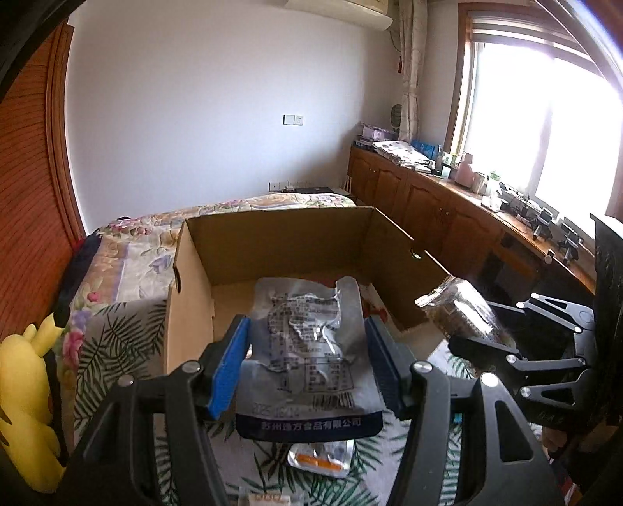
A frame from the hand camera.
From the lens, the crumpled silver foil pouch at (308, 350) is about 9.9 centimetres away.
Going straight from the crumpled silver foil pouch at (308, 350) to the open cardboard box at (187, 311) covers 17.4 centimetres.
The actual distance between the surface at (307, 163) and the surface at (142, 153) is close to 144.3 centimetres.
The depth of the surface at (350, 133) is 199.9 centimetres.
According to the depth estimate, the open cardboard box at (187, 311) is 22.0 centimetres from the camera.
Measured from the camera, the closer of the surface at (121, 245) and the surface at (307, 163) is the surface at (121, 245).
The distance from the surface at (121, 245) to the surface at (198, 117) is 119.9 centimetres.
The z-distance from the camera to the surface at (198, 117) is 144.1 centimetres.
